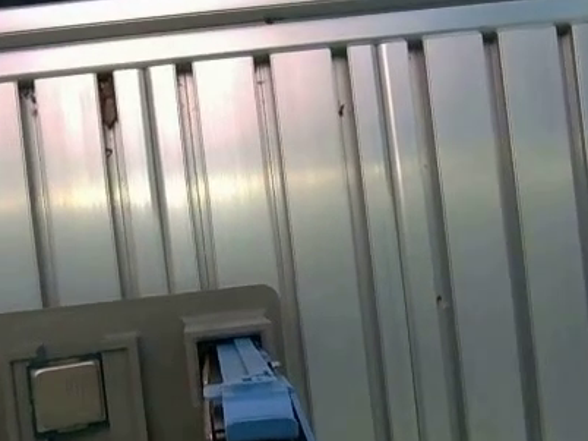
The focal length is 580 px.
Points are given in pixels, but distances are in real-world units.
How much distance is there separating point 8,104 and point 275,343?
180mm

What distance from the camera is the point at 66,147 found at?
0.932 ft

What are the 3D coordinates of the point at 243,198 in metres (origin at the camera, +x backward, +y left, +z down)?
(-0.295, 0.026, -0.011)

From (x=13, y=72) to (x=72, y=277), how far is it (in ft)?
0.351

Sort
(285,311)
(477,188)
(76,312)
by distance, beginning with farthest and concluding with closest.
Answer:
(477,188), (285,311), (76,312)

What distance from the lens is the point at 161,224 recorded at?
0.289m

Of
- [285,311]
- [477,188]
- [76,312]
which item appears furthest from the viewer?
[477,188]

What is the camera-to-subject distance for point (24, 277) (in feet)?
0.904

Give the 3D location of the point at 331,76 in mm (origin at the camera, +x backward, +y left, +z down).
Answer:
(-307, -18, -73)

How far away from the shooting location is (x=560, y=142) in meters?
0.322

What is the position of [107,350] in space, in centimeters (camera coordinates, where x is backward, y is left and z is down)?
(-26.4, 8.9, 6.2)

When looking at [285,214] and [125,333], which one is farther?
[285,214]

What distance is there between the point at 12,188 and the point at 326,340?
17.7 centimetres

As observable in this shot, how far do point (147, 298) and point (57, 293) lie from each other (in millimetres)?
47

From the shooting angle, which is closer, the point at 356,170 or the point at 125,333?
the point at 125,333

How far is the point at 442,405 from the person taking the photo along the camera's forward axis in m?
0.303

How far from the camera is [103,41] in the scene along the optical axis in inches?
11.49

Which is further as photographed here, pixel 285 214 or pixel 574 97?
pixel 574 97

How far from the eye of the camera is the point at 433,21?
316 mm

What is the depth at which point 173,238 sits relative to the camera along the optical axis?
28.8cm

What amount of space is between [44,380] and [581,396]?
0.273 m

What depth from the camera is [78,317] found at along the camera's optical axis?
0.270 meters

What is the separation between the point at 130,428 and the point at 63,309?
66 millimetres
